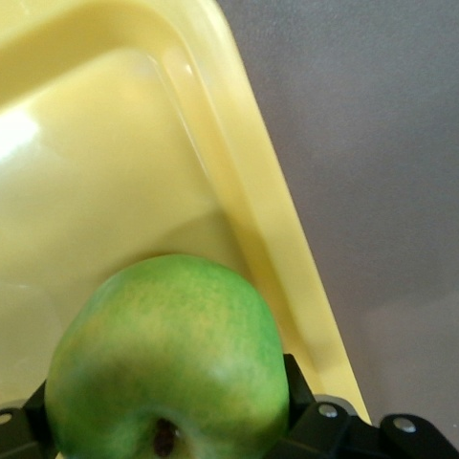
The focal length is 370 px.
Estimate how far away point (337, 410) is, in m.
0.106
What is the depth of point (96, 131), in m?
0.137
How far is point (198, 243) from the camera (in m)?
0.156
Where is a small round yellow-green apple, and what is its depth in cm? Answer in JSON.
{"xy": [170, 359], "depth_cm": 10.5}
